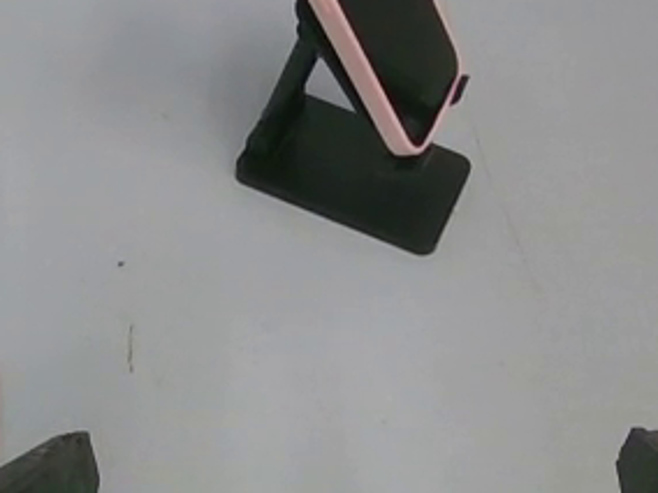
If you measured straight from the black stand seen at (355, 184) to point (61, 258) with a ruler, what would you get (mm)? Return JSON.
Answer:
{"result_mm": 154}
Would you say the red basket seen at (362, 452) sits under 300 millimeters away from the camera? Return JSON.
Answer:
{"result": null}
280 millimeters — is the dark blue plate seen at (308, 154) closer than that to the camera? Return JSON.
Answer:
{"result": null}
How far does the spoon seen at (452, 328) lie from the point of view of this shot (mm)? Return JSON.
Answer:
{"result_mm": null}
